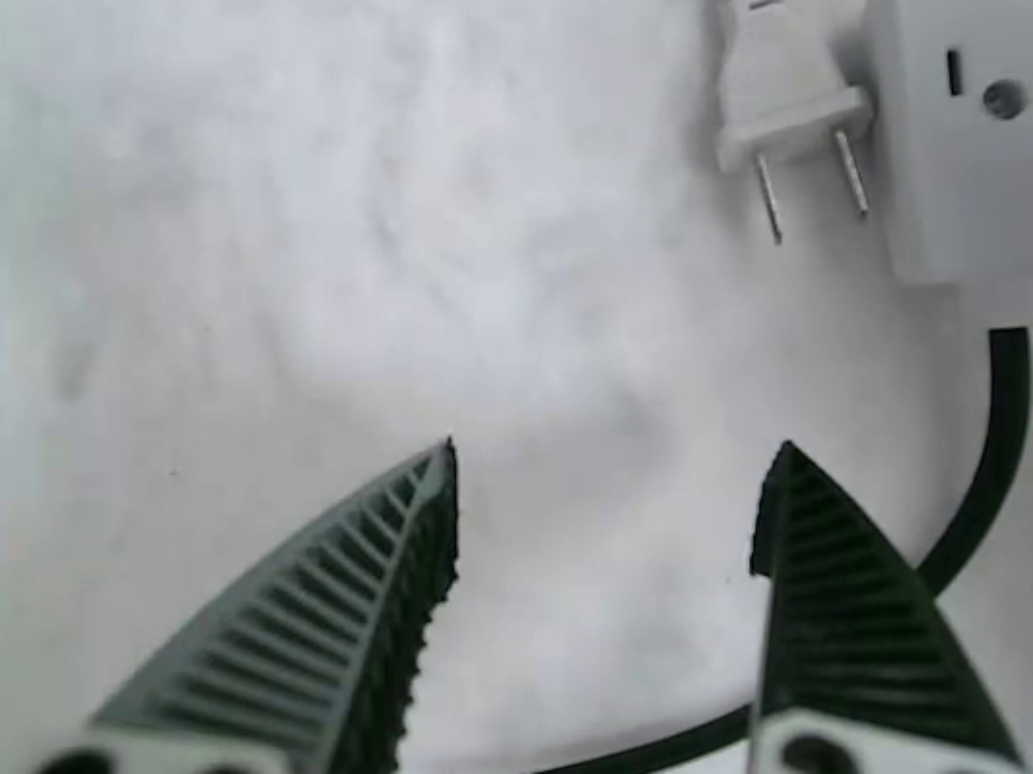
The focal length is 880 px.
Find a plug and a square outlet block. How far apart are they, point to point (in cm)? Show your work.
Plug: at (789, 103), depth ~ 13.3 cm
Square outlet block: at (1000, 187), depth ~ 11.4 cm
Gap in the image plane ~ 2.5 cm
Depth gap = 13.3 - 11.4 = 1.9 cm
Total distance = sqrt(gap in the image plane**2 + depth gap**2) = sqrt(2.5**2 + 1.9**2) = 3.1 cm
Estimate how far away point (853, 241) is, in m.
0.133
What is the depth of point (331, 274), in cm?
14.7
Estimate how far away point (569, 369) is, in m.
0.140
